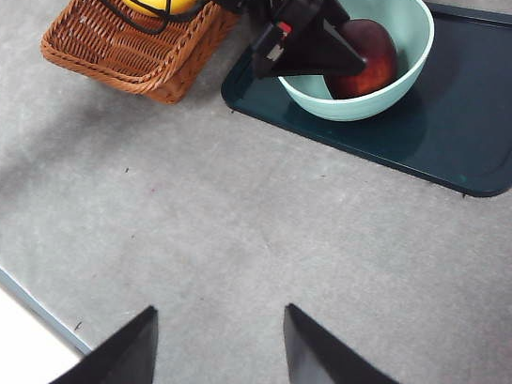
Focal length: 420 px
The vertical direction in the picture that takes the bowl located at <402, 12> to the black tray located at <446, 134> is down.
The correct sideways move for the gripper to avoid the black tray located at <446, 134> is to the left.
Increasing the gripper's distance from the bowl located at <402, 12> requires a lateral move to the left.
